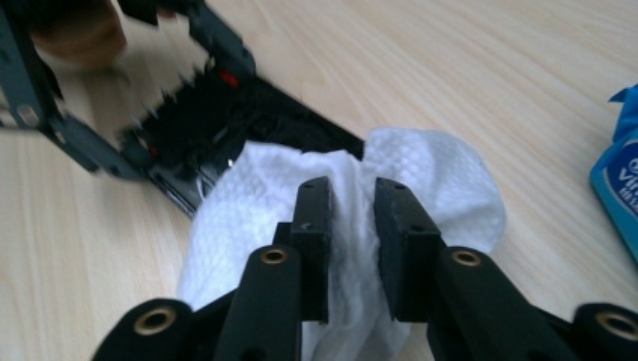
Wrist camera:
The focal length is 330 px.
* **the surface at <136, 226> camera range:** 15.8 cm.
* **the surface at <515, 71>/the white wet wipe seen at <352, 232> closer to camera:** The white wet wipe seen at <352, 232>.
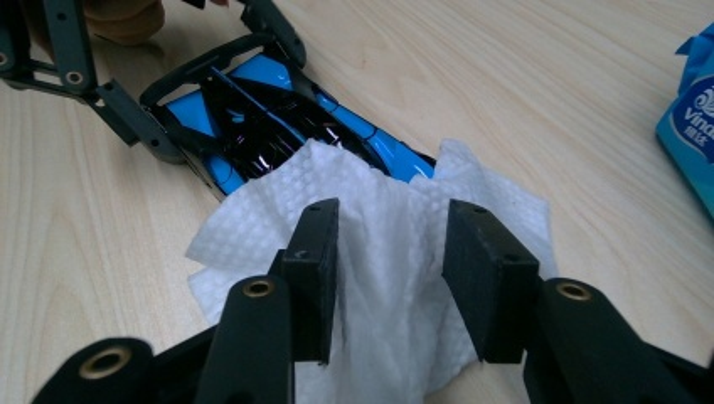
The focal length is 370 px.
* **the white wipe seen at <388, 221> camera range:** 9.4 cm.
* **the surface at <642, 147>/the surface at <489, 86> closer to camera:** The surface at <642, 147>.
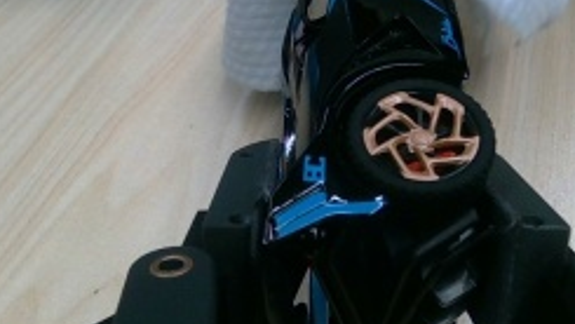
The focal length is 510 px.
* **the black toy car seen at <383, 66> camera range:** 8.1 cm.
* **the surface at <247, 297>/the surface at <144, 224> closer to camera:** The surface at <247, 297>.
